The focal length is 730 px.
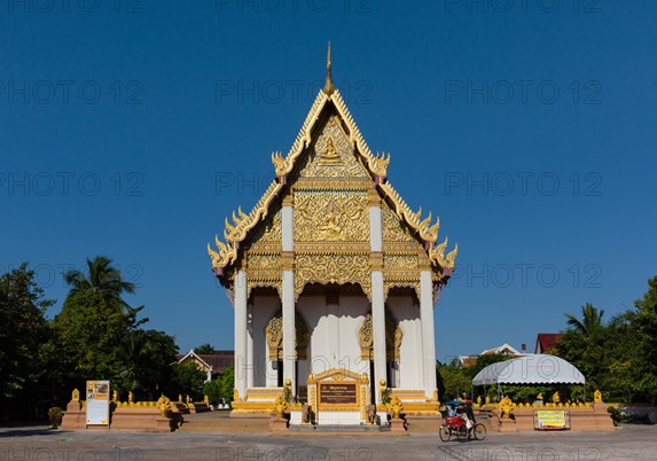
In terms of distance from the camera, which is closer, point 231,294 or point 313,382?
point 313,382

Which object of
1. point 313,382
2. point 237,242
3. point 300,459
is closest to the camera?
point 300,459

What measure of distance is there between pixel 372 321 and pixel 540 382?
246 inches

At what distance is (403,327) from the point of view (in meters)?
27.4

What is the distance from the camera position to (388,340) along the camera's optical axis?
27.0 m

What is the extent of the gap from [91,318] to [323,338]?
47.4ft

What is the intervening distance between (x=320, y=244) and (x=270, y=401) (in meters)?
5.60

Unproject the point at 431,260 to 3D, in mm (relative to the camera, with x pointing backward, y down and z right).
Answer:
(-25351, 1055, 3584)

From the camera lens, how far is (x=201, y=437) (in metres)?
19.1

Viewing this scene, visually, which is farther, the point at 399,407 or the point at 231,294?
the point at 231,294

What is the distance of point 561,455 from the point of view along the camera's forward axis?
1357 centimetres

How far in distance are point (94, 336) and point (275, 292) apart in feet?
42.7

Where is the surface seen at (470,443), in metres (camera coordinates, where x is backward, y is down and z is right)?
(-17.27, 5.03, 3.36)

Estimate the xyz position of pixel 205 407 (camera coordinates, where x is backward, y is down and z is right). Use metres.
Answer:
(-30.71, 7.45, -5.16)

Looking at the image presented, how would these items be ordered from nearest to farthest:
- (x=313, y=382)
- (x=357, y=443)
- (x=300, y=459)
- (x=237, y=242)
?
(x=300, y=459)
(x=357, y=443)
(x=313, y=382)
(x=237, y=242)

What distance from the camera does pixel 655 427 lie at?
23565 mm

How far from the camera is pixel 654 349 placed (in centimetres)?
2498

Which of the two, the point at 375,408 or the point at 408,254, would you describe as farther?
the point at 408,254

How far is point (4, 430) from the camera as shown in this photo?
22.5m

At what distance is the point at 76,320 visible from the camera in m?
35.4

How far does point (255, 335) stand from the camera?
27.1 metres

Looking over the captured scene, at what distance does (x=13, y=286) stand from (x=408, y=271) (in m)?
13.6

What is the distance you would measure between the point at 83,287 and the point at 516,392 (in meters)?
26.1
